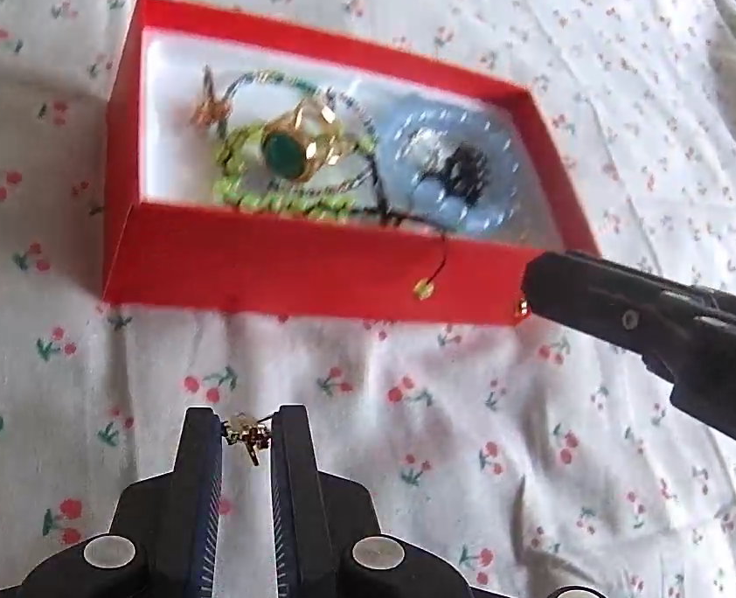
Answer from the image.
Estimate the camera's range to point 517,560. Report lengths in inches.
8.9 in

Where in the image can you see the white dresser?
not in the image

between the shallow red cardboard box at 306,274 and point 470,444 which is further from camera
point 470,444

